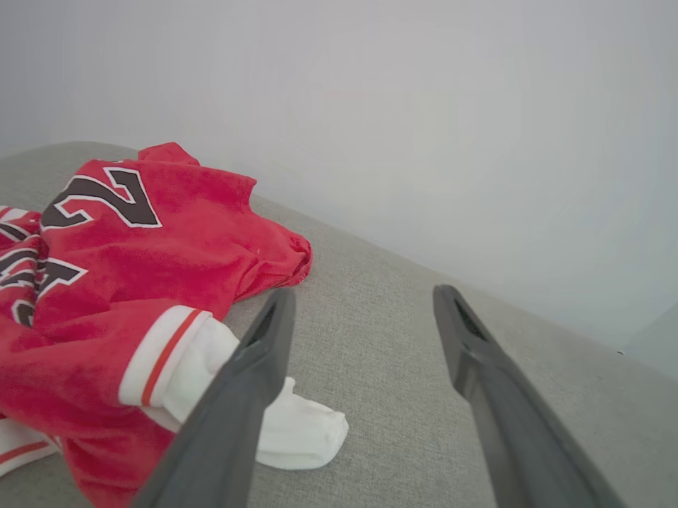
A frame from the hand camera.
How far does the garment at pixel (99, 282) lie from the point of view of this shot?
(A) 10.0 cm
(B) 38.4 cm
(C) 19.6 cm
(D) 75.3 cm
C
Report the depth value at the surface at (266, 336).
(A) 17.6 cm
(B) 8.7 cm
B
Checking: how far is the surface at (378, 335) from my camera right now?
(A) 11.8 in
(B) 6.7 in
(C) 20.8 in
A
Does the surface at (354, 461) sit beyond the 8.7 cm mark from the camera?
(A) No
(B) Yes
B
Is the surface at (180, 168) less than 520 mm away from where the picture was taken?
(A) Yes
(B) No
A
